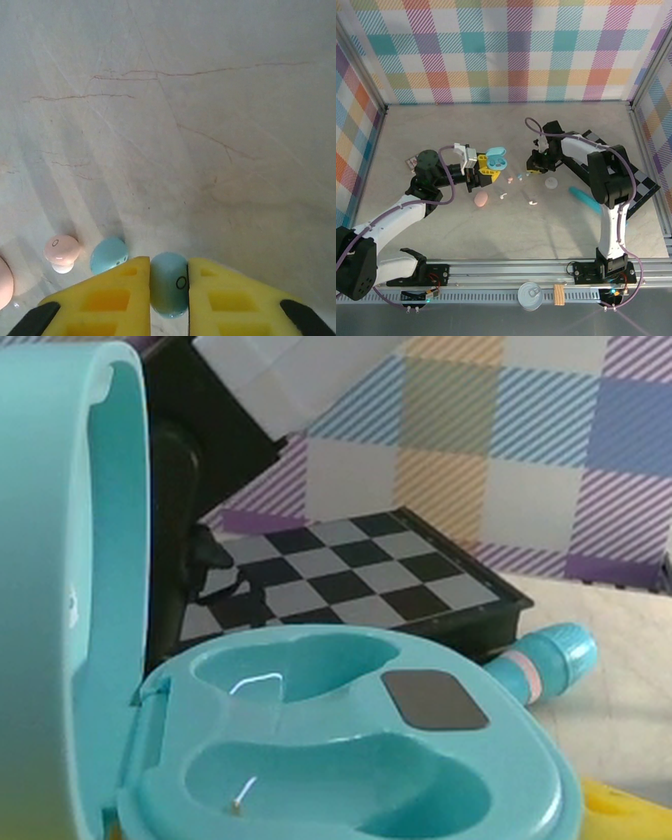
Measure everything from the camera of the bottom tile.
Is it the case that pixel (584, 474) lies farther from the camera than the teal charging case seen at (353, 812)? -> yep
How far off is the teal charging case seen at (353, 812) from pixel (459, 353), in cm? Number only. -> 68.2
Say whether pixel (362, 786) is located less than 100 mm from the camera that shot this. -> yep
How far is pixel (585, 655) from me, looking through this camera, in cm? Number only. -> 54.4
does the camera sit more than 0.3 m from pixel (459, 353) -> yep
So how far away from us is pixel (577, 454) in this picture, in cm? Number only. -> 72.7
